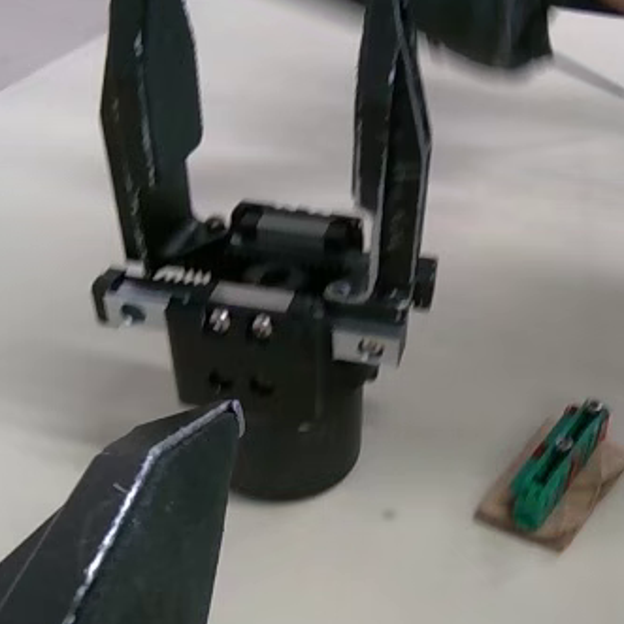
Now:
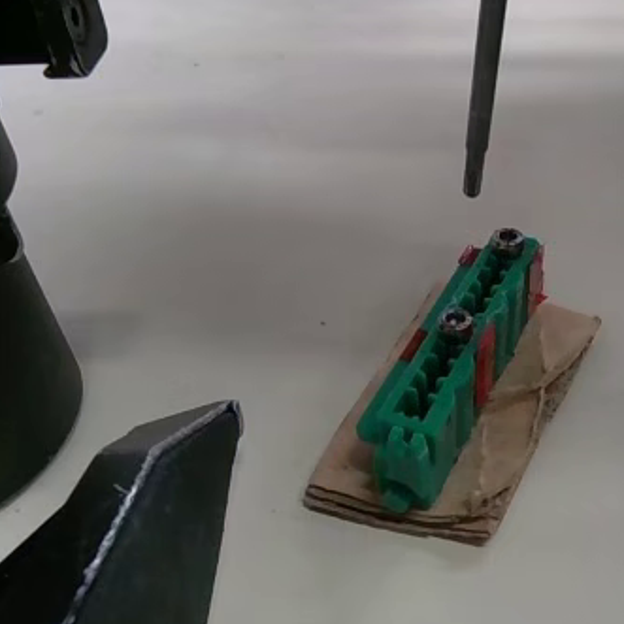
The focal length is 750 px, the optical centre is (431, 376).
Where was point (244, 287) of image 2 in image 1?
[442, 400]
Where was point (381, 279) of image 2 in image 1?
[517, 410]
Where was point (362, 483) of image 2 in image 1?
[505, 514]
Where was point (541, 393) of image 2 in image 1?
[598, 487]
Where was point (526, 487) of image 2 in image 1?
[584, 531]
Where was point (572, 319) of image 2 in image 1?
[618, 451]
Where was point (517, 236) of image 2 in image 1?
[598, 405]
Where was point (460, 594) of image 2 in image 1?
[547, 573]
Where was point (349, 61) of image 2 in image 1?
[503, 259]
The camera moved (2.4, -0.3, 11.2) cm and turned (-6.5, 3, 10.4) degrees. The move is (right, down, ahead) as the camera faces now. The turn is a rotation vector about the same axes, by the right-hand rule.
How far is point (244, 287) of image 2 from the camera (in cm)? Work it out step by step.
In image 1: (442, 400)
Lens distortion: small
With the camera's turn undone = (442, 400) rotated by (6.5, -3, -10.4) degrees = (399, 316)
Disparity in x = 399 − 244 = 155 px
Pixels from centre = 399 − 431 = -32 px
Depth = (focal length × move right − pixels from centre × move ahead) / disparity = (750 × 2.4 − (-32) × 11.2) / 155 = (1800 − (-358.4)) / 155 = 2158.4 / 155 = 13.9 cm
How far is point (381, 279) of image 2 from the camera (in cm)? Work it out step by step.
In image 1: (517, 410)
Lens distortion: small
With the camera's turn undone = (517, 410) rotated by (6.5, -3, -10.4) degrees = (475, 313)
Disparity in x = 475 − 381 = 94 px
Pixels from centre = 475 − 431 = 44 px
Depth = (focal length × move right − pixels from centre × move ahead) / disparity = (750 × 2.4 − 44 × 11.2) / 94 = (1800 − 492.8) / 94 = 1307.2 / 94 = 13.9 cm
